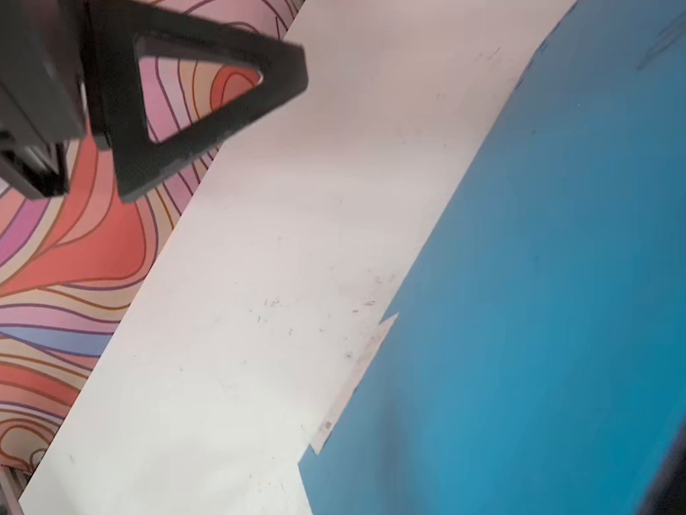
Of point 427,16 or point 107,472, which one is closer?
point 107,472

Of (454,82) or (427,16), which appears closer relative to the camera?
(454,82)

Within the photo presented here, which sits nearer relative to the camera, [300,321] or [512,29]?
[300,321]

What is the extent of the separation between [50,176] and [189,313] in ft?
0.991

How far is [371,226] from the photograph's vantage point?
0.367 meters

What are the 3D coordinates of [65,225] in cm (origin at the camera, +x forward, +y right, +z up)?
(44.7, -31.8, 3.6)

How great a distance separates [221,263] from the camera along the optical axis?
42.6 centimetres

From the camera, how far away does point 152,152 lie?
0.472ft

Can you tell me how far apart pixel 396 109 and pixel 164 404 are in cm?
32.1

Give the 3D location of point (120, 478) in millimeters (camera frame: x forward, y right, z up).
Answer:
(343, -192, -183)

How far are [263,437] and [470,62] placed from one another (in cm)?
32.5

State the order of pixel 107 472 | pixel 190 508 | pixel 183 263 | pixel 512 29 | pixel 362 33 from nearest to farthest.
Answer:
pixel 190 508 < pixel 107 472 < pixel 512 29 < pixel 183 263 < pixel 362 33

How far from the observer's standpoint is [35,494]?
37.6 cm

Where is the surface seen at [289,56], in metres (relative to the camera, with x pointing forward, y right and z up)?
(0.158, -0.020, 0.066)

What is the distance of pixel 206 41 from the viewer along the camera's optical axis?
0.497ft

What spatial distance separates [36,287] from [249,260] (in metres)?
0.258

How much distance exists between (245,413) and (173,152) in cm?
23.3

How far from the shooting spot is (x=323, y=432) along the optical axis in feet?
0.968

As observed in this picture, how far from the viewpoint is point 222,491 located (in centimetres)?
30.2

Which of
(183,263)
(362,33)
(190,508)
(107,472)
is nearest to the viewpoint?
(190,508)

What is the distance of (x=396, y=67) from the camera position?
17.78 inches

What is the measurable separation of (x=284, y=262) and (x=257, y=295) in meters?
0.036

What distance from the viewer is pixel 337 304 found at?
343 mm
